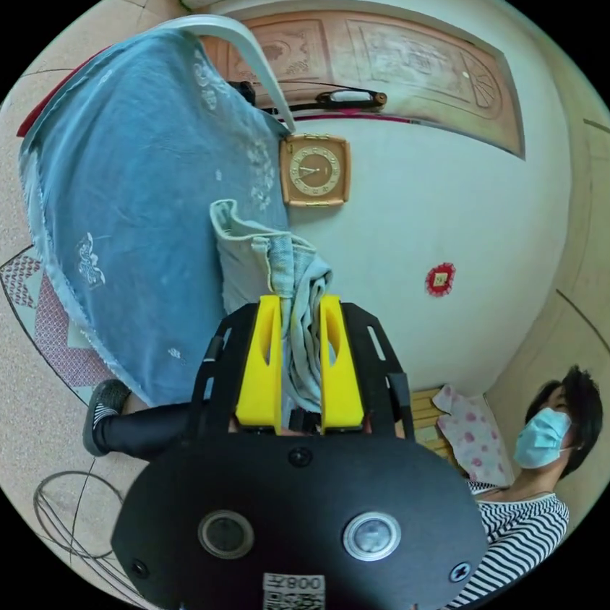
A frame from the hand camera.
**Tell me the distance between the surface at (169, 316) and the surface at (433, 423). (Unit: feet)**
~11.5 ft

**How far back from the lens is the surface at (463, 386), in feet?**
~9.4 ft

**Give me the depth of the surface at (145, 400). (Unit: feet)**
~1.9 ft

**Based on this photo, what's the distance between the surface at (408, 369) and the surface at (463, 386), in feet?**
~5.3 ft

**From where this photo was taken, how far away is the surface at (169, 316), in feet?**
~1.1 ft

**What depth does the camera see the surface at (433, 423) at, in feet?**
~7.9 ft

